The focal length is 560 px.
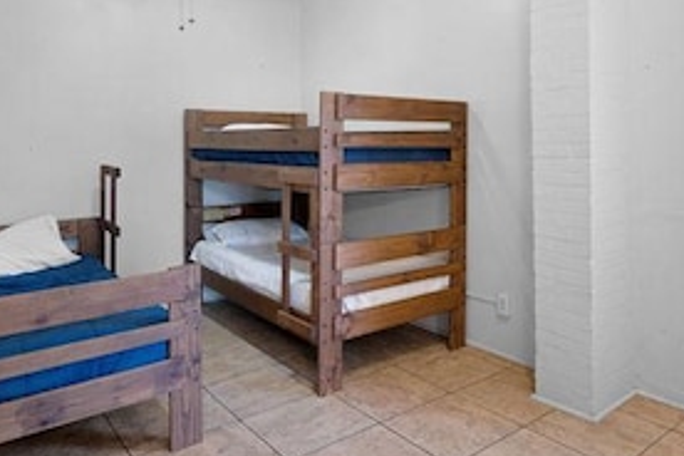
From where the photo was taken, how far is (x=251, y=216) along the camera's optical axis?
4715 millimetres

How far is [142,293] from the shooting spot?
246 centimetres

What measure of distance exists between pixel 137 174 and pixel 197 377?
7.09 feet

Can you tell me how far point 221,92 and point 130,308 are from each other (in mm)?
2506

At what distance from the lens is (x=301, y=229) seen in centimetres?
427

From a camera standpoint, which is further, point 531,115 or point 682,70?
point 531,115

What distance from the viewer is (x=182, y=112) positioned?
14.4ft

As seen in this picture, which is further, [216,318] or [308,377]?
[216,318]

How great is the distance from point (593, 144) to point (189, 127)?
9.89ft

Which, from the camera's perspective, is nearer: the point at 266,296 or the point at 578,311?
the point at 578,311

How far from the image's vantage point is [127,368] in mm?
2509

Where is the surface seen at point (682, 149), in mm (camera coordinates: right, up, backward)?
(1577, 360, -2356)

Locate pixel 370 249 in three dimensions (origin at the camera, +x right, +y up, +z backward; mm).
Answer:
(187, -77, -3069)

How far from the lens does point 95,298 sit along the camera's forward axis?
7.80ft

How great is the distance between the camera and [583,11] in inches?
90.6

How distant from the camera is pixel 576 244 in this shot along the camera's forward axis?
254 centimetres

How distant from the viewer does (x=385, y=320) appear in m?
3.16

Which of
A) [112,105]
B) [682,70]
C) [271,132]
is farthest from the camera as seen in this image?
[112,105]

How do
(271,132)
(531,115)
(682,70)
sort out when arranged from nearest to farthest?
(682,70) → (531,115) → (271,132)

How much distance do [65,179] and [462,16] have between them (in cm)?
285

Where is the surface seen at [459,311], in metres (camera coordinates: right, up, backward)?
(0.75, -0.46, -3.48)

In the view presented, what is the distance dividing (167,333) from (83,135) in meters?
2.17

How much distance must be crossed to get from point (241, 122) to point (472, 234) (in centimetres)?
209
